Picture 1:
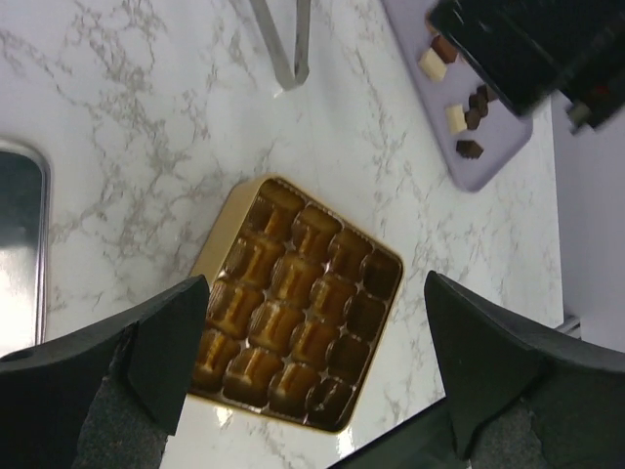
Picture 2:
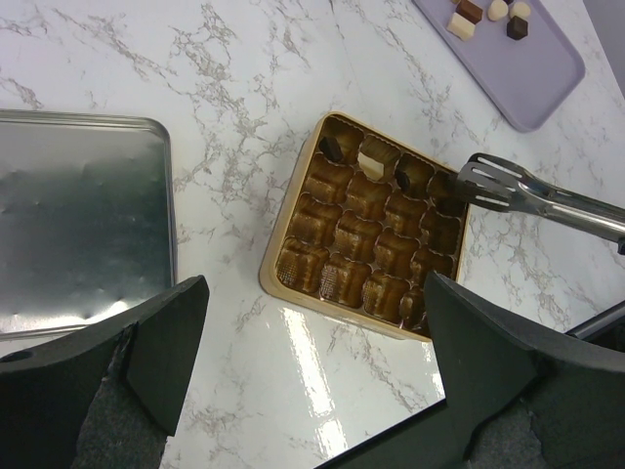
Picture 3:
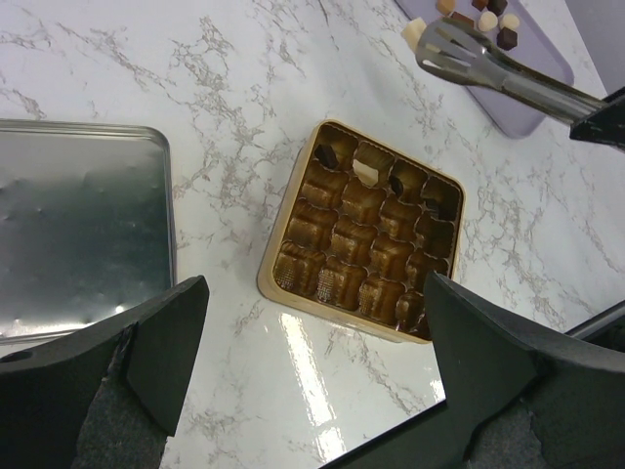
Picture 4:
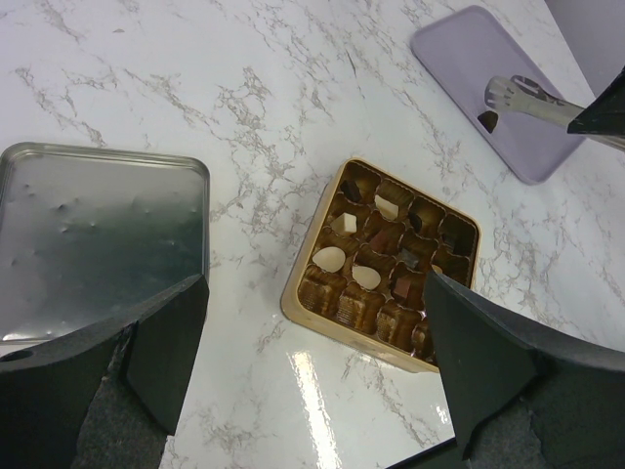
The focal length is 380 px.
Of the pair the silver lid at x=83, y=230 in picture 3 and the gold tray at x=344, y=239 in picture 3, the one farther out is the gold tray.
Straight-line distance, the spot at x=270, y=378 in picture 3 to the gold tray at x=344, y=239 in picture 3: fifteen centimetres.
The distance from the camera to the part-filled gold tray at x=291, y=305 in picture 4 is thirty-six centimetres.
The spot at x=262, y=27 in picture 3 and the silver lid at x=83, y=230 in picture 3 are thirty centimetres apart.
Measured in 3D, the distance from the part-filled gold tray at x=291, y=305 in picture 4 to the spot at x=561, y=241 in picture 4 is forty-four centimetres.
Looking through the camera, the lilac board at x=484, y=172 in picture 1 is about fifty-five centimetres away.
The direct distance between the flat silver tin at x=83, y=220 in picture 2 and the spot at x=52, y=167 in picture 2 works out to five centimetres.
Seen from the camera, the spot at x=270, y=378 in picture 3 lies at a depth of thirty-six centimetres.
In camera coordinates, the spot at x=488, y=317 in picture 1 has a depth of ten centimetres.
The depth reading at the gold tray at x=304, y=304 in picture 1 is thirty-four centimetres.
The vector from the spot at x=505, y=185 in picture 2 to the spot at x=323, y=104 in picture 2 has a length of twenty-one centimetres.
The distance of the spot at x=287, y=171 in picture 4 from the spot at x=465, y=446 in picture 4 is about thirty-seven centimetres.
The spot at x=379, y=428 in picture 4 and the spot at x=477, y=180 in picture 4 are thirty-six centimetres apart.
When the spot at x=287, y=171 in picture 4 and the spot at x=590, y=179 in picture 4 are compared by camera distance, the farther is the spot at x=590, y=179 in picture 4.
